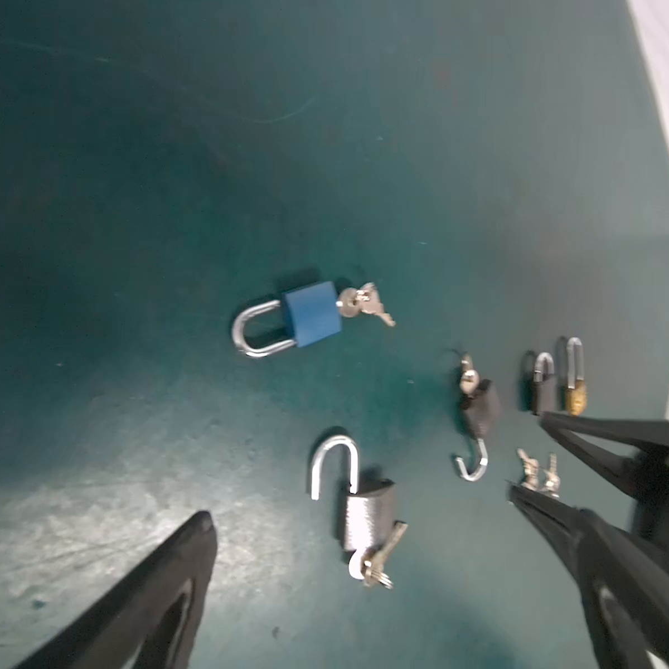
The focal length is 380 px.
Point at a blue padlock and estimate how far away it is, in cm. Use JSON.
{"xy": [314, 305], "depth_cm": 17.2}
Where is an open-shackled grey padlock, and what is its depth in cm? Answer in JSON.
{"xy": [373, 531], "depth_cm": 20.5}
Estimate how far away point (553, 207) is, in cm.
33.9
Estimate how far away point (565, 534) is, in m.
0.210
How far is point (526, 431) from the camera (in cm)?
33.7
